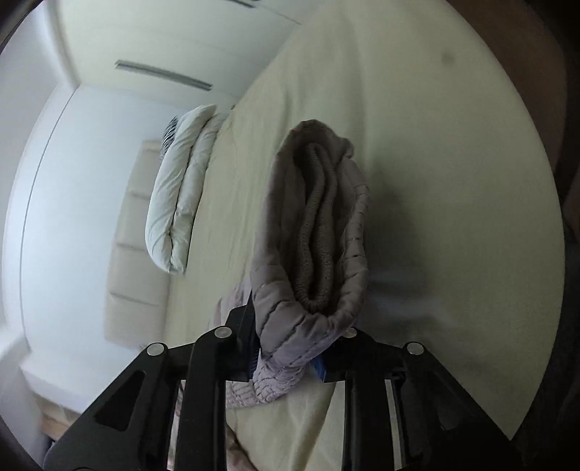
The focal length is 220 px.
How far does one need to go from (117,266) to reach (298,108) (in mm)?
2141

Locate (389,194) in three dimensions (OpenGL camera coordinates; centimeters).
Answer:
(6.7, 2.9, -13.7)

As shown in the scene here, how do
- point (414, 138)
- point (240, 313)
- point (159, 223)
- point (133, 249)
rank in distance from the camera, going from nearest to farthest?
point (240, 313)
point (414, 138)
point (159, 223)
point (133, 249)

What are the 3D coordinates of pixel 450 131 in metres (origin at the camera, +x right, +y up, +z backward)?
(0.098, 0.065, -0.099)

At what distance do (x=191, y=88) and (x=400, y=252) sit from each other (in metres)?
2.270

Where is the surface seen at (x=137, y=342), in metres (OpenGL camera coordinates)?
(-1.479, -1.029, -1.718)

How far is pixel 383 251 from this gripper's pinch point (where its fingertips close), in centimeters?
6.6

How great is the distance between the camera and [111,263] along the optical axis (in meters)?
1.640

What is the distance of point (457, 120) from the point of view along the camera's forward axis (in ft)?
0.308

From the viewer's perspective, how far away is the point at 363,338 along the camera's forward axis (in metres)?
0.080

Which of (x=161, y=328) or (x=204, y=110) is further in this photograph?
(x=161, y=328)

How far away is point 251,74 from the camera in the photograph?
4.630 feet

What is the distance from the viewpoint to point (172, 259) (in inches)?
43.87

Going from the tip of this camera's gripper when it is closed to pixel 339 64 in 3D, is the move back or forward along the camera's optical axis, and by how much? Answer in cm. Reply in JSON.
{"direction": "forward", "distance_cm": 9.1}

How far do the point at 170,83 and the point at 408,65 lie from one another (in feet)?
7.476

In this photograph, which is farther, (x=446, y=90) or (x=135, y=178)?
(x=135, y=178)

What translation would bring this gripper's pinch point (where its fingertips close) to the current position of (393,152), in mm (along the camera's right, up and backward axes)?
(73, 97, -9)

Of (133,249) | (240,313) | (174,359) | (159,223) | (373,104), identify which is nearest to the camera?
(174,359)

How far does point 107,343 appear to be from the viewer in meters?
1.603

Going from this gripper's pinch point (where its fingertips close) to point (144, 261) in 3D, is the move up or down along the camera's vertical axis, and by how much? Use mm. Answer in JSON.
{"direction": "down", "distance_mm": 173}

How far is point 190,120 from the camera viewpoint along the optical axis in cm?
120.1

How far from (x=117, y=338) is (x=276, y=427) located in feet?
7.698

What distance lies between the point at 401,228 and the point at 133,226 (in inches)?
86.93

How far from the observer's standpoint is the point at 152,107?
187.2 centimetres

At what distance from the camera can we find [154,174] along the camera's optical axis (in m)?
1.841

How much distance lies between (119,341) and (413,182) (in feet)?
8.305

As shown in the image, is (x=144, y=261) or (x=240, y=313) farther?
(x=144, y=261)
